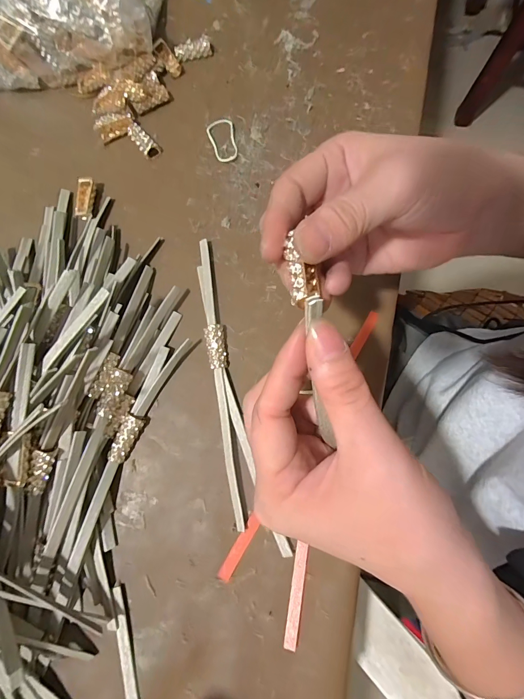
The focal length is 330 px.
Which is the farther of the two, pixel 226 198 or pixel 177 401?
pixel 226 198

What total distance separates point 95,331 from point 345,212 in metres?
0.197

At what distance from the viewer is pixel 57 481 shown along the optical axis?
22.6cm

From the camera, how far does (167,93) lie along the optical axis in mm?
321

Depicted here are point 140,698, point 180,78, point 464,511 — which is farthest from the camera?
point 180,78

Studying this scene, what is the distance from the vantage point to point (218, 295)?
28.2 cm

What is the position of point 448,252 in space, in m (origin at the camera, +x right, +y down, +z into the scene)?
(0.103, -0.054, 0.184)

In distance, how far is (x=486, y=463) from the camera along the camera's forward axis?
11.46 inches

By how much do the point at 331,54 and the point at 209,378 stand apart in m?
0.339

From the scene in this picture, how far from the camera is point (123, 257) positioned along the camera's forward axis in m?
0.291

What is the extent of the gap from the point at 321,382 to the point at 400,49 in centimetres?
36.8

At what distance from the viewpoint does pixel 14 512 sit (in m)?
0.217

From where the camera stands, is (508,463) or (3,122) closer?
(508,463)

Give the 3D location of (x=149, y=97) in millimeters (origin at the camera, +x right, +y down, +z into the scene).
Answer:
(-107, -238, 315)

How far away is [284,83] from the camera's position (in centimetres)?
32.6

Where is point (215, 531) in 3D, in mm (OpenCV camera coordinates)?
(-34, 133, 243)

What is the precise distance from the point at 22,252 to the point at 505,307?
67.8 cm

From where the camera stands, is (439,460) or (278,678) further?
(439,460)

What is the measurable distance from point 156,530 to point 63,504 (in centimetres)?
6.6

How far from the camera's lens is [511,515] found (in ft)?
0.806

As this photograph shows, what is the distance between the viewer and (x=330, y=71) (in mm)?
325

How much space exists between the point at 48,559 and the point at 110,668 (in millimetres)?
86

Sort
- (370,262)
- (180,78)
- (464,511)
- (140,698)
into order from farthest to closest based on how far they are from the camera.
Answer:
(180,78) → (464,511) → (140,698) → (370,262)
